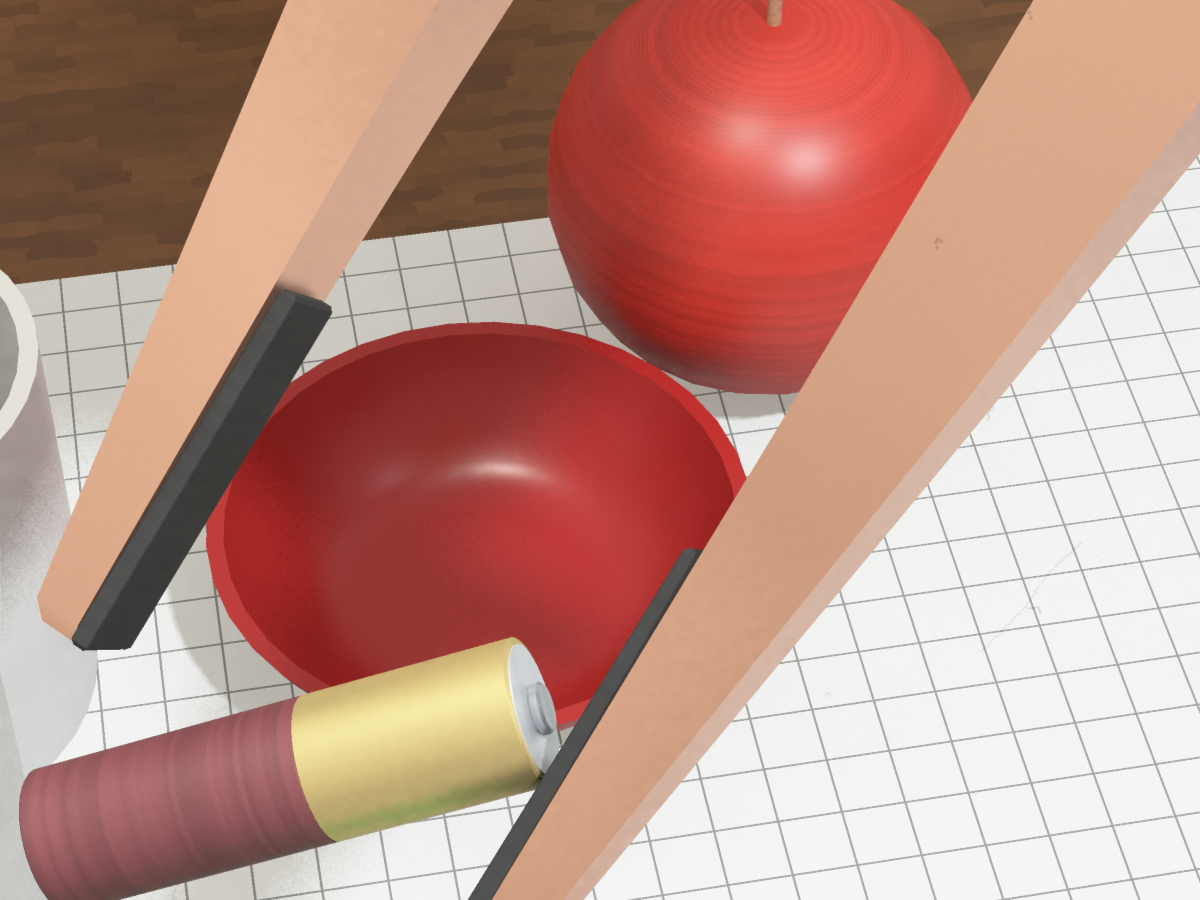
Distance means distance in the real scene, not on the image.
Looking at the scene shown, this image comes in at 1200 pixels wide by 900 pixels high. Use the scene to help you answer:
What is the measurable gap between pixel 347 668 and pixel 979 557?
0.12 meters

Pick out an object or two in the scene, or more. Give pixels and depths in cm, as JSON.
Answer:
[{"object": "bowl", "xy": [467, 505], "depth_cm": 55.4}]

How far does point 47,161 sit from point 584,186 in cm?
134.8

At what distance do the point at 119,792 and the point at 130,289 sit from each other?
320 mm

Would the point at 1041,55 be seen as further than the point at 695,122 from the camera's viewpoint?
No

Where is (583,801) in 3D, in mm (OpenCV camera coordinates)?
(-1, 32, 277)

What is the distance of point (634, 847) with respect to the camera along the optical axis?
0.51 metres

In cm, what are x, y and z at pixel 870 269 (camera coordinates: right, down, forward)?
(4.7, -3.1, 53.3)

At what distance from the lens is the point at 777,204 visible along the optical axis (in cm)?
52.5

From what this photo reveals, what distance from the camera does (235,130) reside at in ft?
0.94

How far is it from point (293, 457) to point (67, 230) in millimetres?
1291

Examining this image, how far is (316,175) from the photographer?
285mm

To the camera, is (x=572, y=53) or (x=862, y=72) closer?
(x=862, y=72)

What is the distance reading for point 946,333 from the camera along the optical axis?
0.882 feet

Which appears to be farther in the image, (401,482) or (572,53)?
(572,53)

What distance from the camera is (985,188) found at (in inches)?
10.54

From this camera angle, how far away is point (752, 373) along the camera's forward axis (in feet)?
1.80

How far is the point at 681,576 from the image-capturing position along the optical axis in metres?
0.28
